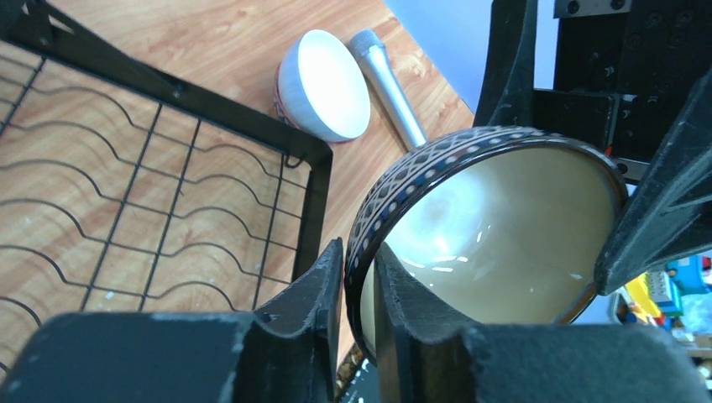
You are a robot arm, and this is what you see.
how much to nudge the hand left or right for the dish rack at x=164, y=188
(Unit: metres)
My estimate is 0.181 metres left.

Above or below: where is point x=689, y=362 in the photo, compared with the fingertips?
Point x=689, y=362 appears below the fingertips in the photo.

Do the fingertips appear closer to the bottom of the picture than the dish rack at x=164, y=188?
Yes.

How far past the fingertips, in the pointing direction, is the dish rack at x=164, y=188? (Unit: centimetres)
13.9 centimetres forward.

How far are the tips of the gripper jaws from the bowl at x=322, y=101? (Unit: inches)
Looks like 9.8 inches.

